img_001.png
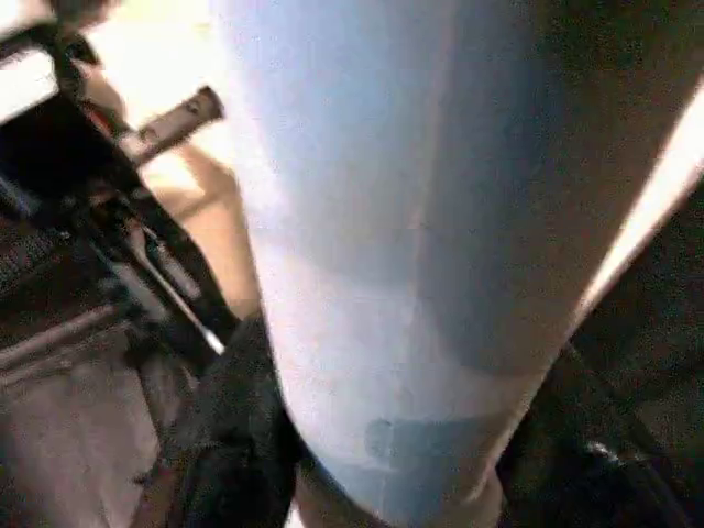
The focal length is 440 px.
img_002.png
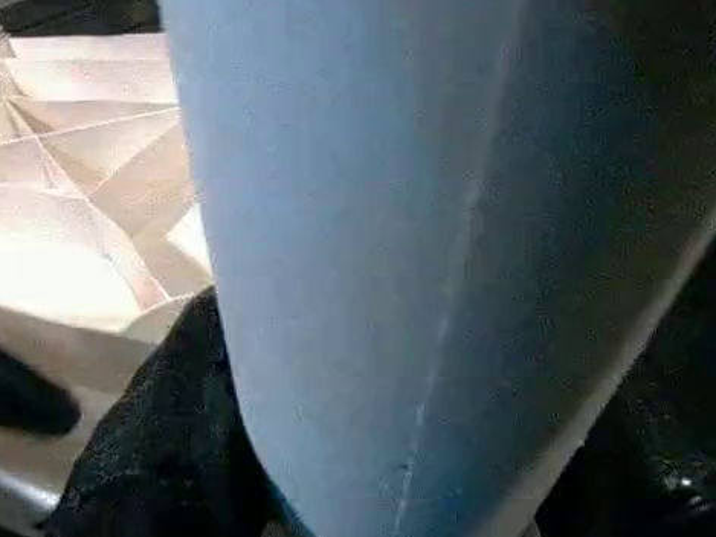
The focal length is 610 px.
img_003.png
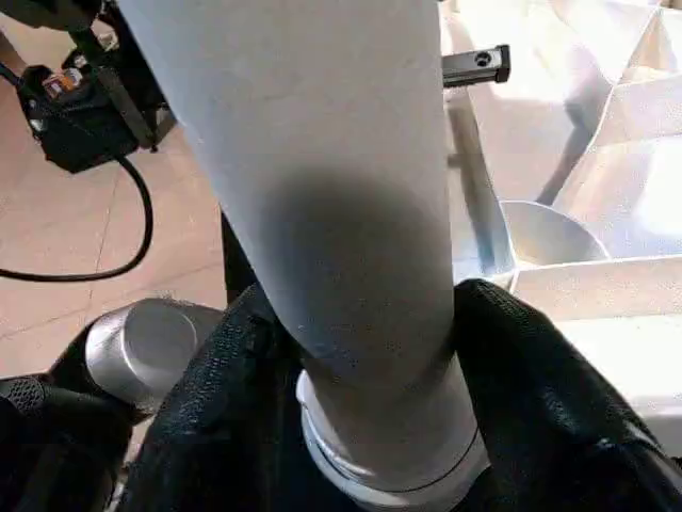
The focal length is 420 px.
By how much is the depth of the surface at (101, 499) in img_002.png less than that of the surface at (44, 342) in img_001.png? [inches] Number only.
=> 6
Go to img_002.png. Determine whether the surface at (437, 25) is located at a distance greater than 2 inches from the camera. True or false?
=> False
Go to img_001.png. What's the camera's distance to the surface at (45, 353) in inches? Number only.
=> 8
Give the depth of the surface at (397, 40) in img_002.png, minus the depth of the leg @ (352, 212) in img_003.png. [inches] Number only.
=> -1
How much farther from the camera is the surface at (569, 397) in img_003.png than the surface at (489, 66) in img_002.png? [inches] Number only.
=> 1
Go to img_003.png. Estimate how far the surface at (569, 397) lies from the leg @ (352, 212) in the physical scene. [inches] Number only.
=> 2
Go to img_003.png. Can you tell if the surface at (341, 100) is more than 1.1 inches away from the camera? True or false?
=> True
